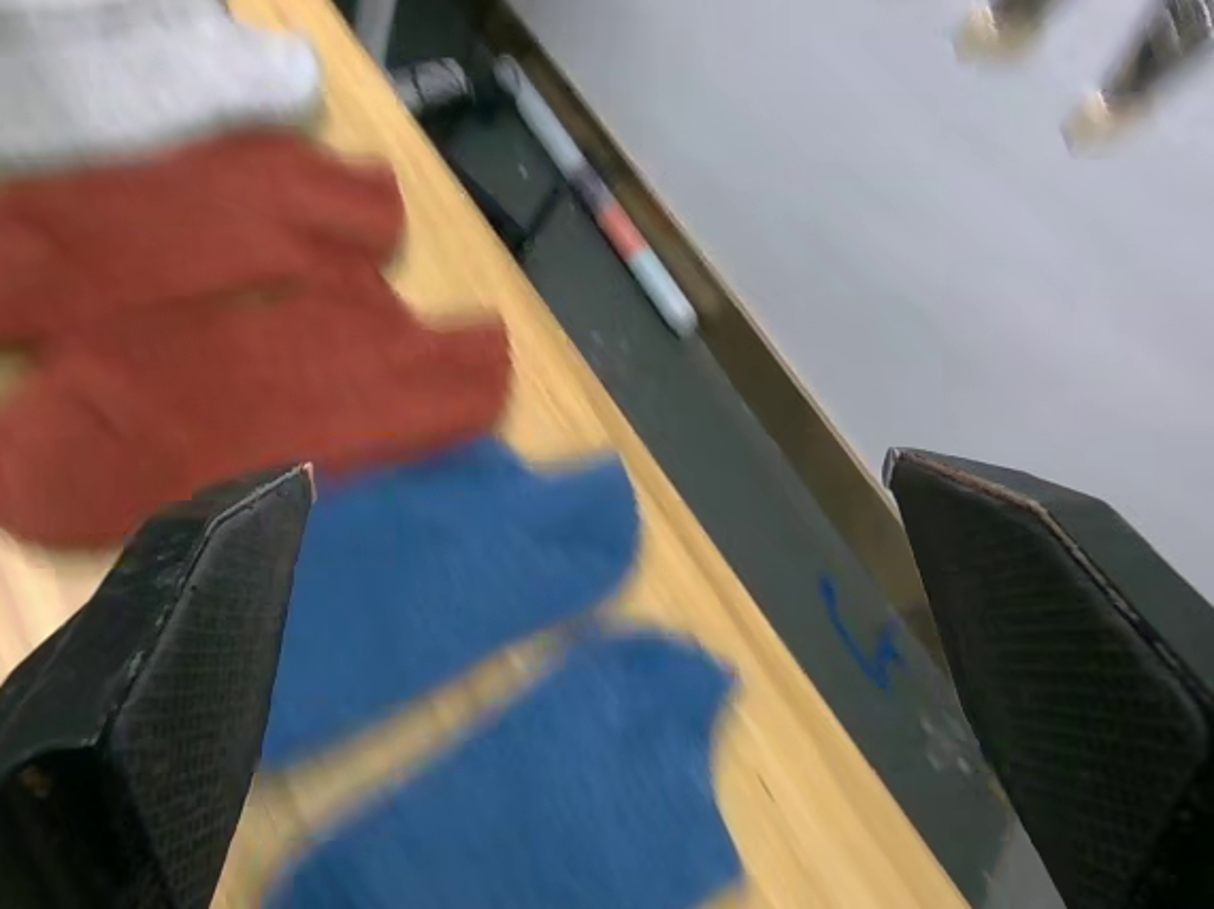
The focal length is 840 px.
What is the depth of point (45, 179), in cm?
31.7
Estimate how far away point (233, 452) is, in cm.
28.8
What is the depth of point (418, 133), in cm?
42.1
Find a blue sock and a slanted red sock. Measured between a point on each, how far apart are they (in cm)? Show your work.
Blue sock: at (463, 552), depth: about 29.8 cm
Slanted red sock: at (56, 254), depth: about 30.1 cm
Offset across the image: about 18.4 cm
Depth offset = 30.1 - 29.8 = 0.3 cm
Distance = sqrt(offset across the image^2 + depth offset^2) = sqrt(18.4^2 + 0.3^2) = 18.4 cm
